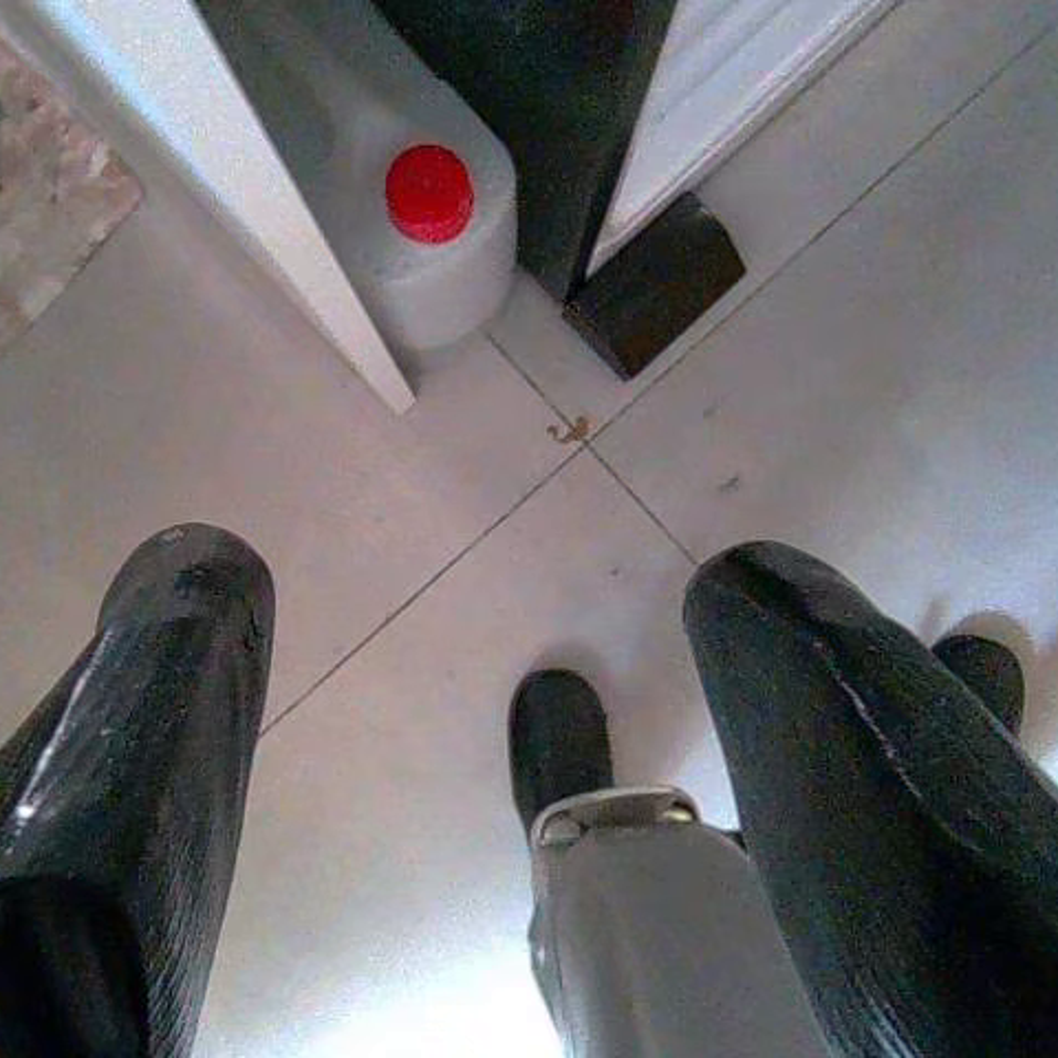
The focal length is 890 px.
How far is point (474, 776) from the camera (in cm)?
65.6
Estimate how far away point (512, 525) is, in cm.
65.7
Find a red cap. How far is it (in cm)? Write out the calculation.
Pixel: (422, 210)
Opposite edges: (430, 144), (430, 243)
Span in pixels = 243 − 144 = 99 px
True span ≈ 4.8 cm
Depth = focal length × true span ÷ span in pixels = 890 × 4.8 ÷ 99 = 43.2 cm
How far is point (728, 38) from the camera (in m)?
0.509
